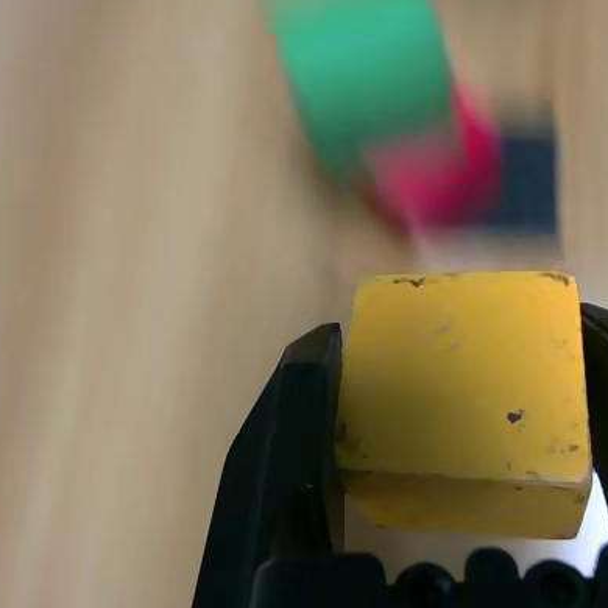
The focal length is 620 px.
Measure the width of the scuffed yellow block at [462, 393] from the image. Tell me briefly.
It's about 3.9 cm across.

